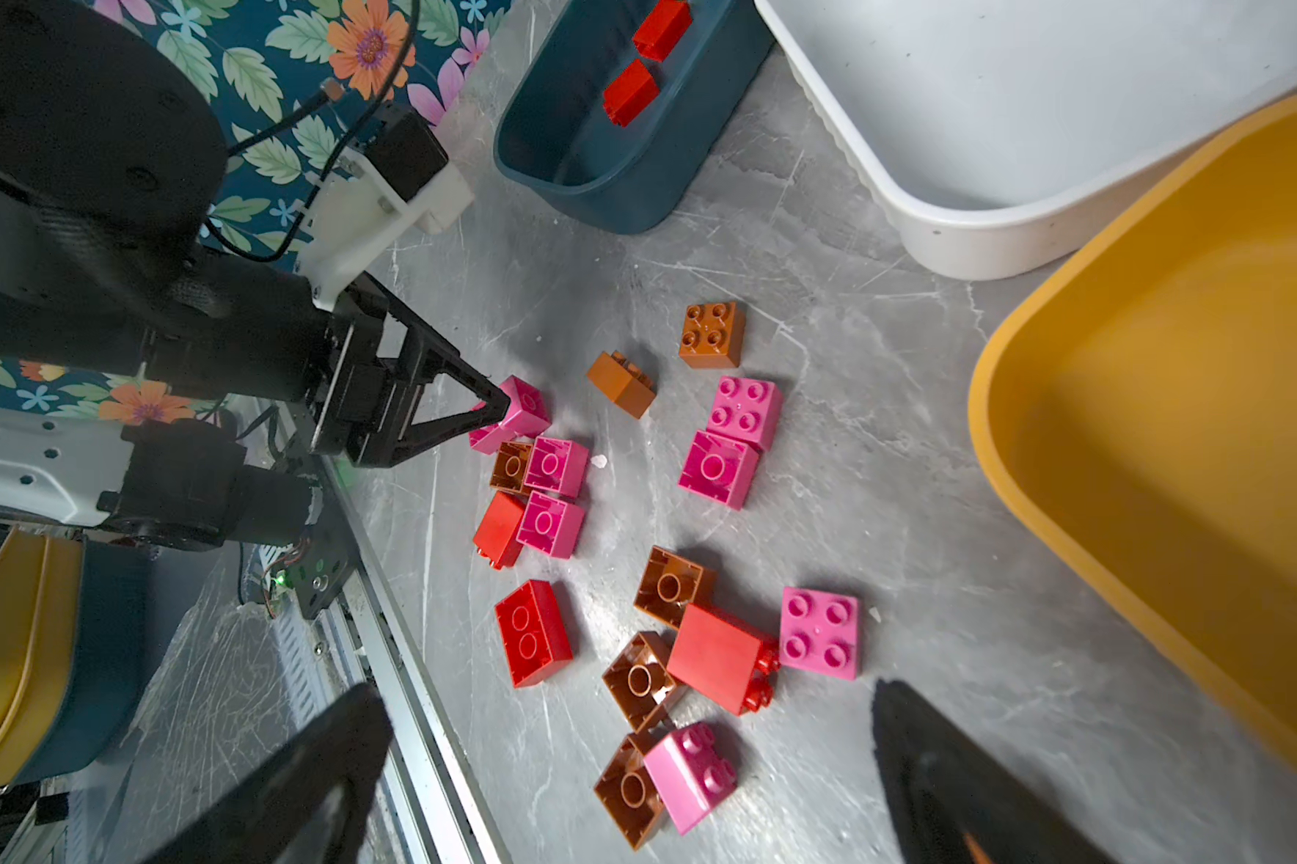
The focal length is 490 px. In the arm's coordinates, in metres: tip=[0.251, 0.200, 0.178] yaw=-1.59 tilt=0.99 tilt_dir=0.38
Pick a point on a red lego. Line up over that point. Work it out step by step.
Red lego: at (527, 612)
Where the gripper would land: (808, 686)
Gap right in the image: about -0.153 m
Gap up in the image: about 0.033 m
Image right, in the arm's axes = (cos(yaw), sin(yaw)) = (cos(-1.59), sin(-1.59)) = (-0.019, -1.000)
Image up, in the arm's axes = (-sin(yaw), cos(yaw)) = (1.000, -0.019)
Move = gap right * image right + gap up * image up = -0.153 * (-0.019, -1.000) + 0.033 * (1.000, -0.019) = (0.036, 0.152) m
New position = tip + move = (0.251, 0.200) + (0.036, 0.152) = (0.287, 0.352) m
Length of the move = sqrt(0.036^2 + 0.152^2) = 0.156 m
Lined up before moving (within 0.02 m)? 0.156 >= 0.02, so no
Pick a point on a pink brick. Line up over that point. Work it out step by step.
Pink brick: at (815, 621)
Where the gripper would land: (808, 686)
Gap right in the image: about 0.011 m
Gap up in the image: about 0.024 m
Image right, in the arm's axes = (cos(yaw), sin(yaw)) = (cos(-1.59), sin(-1.59)) = (-0.019, -1.000)
Image up, in the arm's axes = (-sin(yaw), cos(yaw)) = (1.000, -0.019)
Move = gap right * image right + gap up * image up = 0.011 * (-0.019, -1.000) + 0.024 * (1.000, -0.019) = (0.024, -0.011) m
New position = tip + move = (0.251, 0.200) + (0.024, -0.011) = (0.275, 0.189) m
Length of the move = sqrt(0.024^2 + (-0.011)^2) = 0.026 m
Lined up before moving (within 0.02 m)? 0.026 >= 0.02, so no
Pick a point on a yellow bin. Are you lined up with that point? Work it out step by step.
Yellow bin: at (1133, 395)
Where the gripper would land: (808, 686)
Gap right in the image: about 0.139 m
Gap up in the image: about 0.101 m
Image right, in the arm's axes = (cos(yaw), sin(yaw)) = (cos(-1.59), sin(-1.59)) = (-0.019, -1.000)
Image up, in the arm's axes = (-sin(yaw), cos(yaw)) = (1.000, -0.019)
Move = gap right * image right + gap up * image up = 0.139 * (-0.019, -1.000) + 0.101 * (1.000, -0.019) = (0.098, -0.141) m
New position = tip + move = (0.251, 0.200) + (0.098, -0.141) = (0.349, 0.059) m
Length of the move = sqrt(0.098^2 + (-0.141)^2) = 0.172 m
Lined up (within 0.02 m)? 0.172 >= 0.02, so no
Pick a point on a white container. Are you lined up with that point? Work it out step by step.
White container: at (1006, 117)
Where the gripper would land: (808, 686)
Gap right in the image: about 0.136 m
Gap up in the image: about 0.250 m
Image right, in the arm's axes = (cos(yaw), sin(yaw)) = (cos(-1.59), sin(-1.59)) = (-0.019, -1.000)
Image up, in the arm's axes = (-sin(yaw), cos(yaw)) = (1.000, -0.019)
Move = gap right * image right + gap up * image up = 0.136 * (-0.019, -1.000) + 0.250 * (1.000, -0.019) = (0.247, -0.141) m
New position = tip + move = (0.251, 0.200) + (0.247, -0.141) = (0.498, 0.059) m
Length of the move = sqrt(0.247^2 + (-0.141)^2) = 0.284 m
Lined up (within 0.02 m)? 0.284 >= 0.02, so no
